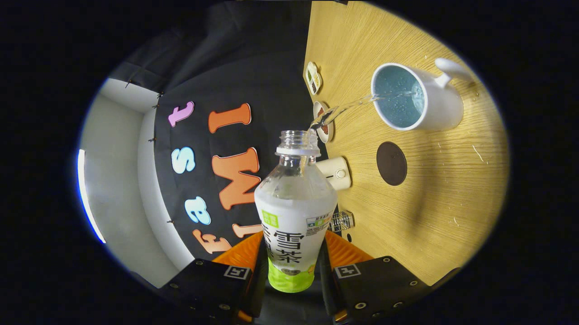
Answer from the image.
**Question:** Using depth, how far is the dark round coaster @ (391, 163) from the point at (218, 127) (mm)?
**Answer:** 935

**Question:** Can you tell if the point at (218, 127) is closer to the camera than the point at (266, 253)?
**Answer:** No

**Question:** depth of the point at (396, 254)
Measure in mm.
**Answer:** 277

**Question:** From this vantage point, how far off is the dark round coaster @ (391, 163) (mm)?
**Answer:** 296

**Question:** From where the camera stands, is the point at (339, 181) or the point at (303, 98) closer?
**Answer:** point at (339, 181)

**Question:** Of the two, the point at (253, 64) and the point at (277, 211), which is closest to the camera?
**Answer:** point at (277, 211)

